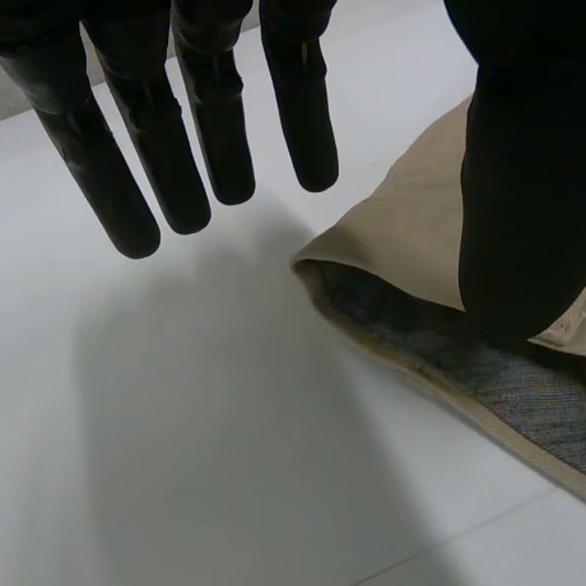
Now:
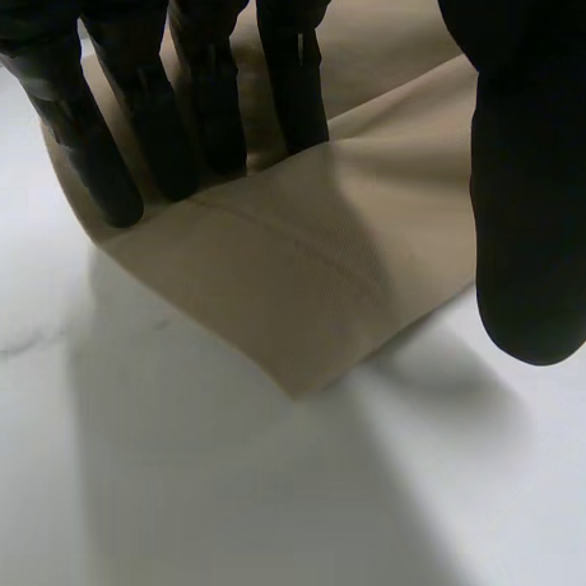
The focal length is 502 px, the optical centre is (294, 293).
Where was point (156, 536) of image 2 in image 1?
out of view
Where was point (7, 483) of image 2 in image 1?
out of view
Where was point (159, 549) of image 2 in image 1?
out of view
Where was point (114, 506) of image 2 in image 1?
out of view
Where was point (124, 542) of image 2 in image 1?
out of view
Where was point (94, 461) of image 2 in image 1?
out of view
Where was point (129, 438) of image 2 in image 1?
out of view
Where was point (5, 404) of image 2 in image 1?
out of view
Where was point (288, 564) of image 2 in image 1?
out of view
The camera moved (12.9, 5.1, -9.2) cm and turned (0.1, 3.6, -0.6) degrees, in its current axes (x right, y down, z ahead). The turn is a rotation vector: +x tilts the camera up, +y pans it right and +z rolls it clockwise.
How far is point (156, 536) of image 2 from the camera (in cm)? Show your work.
Same point in image 1: out of view, so can't triangulate
Estimated depth ~ 11.7 cm
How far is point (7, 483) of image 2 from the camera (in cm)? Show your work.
Same point in image 1: out of view, so can't triangulate
Estimated depth ~ 13.4 cm
